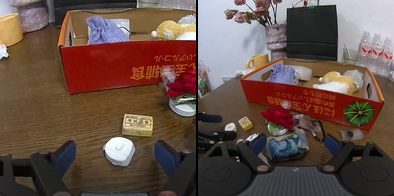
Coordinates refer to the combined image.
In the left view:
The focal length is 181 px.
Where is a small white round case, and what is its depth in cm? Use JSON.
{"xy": [119, 150], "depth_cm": 16.3}
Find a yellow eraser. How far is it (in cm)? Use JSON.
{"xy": [137, 124], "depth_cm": 18.7}
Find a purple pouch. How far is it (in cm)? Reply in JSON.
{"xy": [104, 30], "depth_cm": 29.6}
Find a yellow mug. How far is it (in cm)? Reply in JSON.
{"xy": [3, 30], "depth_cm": 38.5}
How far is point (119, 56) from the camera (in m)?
0.218
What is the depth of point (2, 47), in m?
0.366
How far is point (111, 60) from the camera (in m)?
0.221
